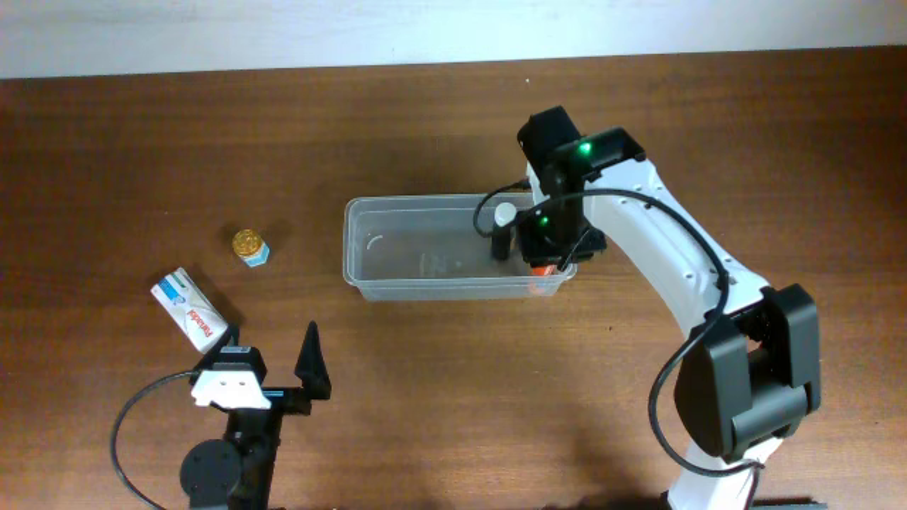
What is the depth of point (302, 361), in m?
0.706
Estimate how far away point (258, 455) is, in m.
0.674
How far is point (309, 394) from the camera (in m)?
0.736
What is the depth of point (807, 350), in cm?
47.8
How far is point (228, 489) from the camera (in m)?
0.586
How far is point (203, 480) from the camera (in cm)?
59.0
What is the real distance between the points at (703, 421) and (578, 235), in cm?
27.4
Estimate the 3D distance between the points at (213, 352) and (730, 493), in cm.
55.6
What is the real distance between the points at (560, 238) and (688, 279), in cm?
24.4
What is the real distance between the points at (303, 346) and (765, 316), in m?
0.469
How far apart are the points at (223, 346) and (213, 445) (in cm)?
16.4
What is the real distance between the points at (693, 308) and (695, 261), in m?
0.041
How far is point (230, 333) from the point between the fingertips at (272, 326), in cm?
5.0
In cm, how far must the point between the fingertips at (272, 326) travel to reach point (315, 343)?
5.8
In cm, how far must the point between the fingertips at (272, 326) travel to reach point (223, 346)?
5.9
